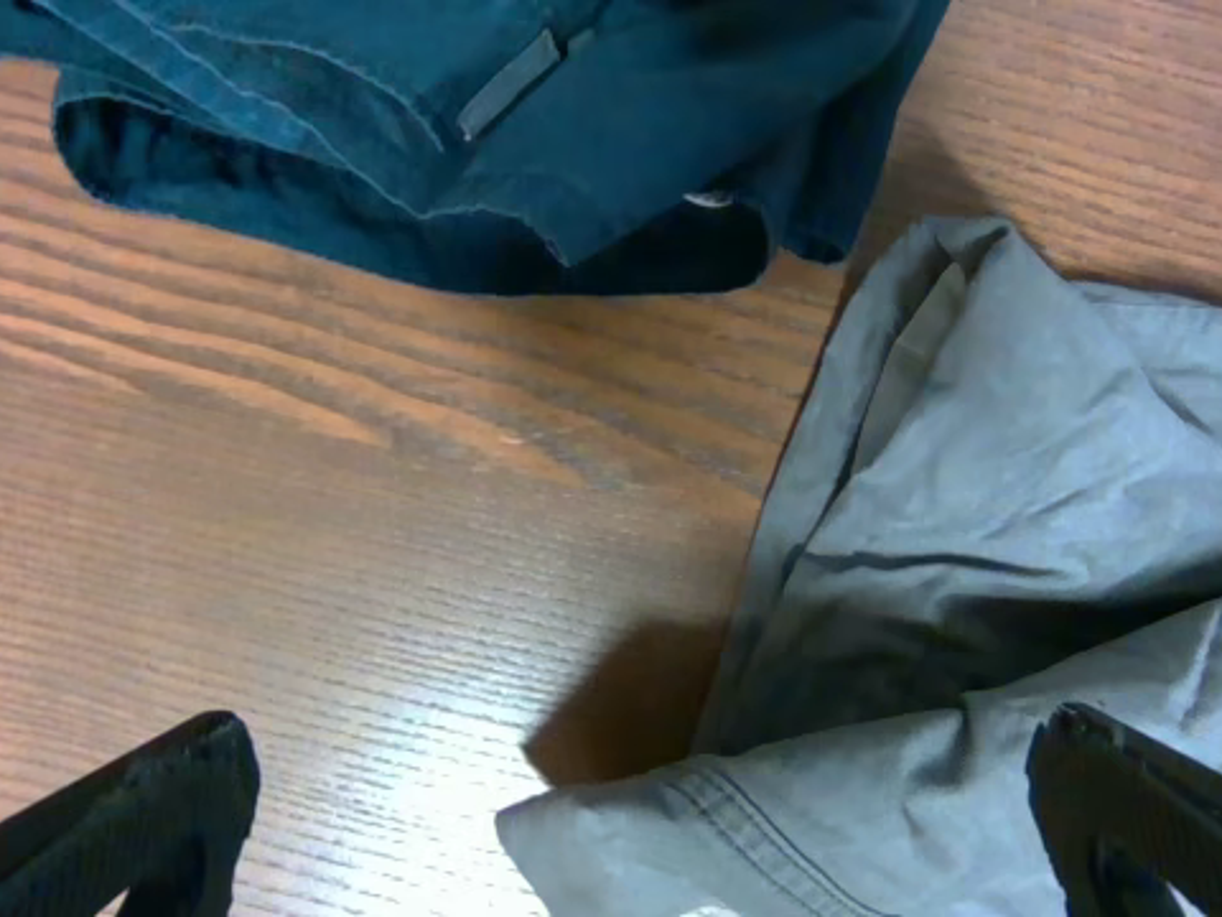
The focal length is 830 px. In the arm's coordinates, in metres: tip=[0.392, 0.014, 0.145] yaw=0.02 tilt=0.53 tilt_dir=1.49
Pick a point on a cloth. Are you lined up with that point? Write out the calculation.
Cloth: pixel (477, 143)
Where the gripper would land: (611, 607)
Error right in the image ≈ -0.033 m
Error up in the image ≈ 0.112 m
Image right, in the arm's axes = (cos(yaw), sin(yaw)) = (cos(0.02), sin(0.02)) = (1.000, 0.020)
Image up, in the arm's axes = (-sin(yaw), cos(yaw)) = (-0.020, 1.000)
Move = error right × image right + error up × image up = -0.033 × (1.000, 0.020) + 0.112 × (-0.020, 1.000) = (-0.035, 0.111) m
Target = tip + move = (0.392, 0.014) + (-0.035, 0.111) = (0.357, 0.125) m
Distance to move = √((-0.035)² + 0.111²) = 0.116 m
Lined up (within 0.02 m)? 0.116 ≥ 0.02, so no
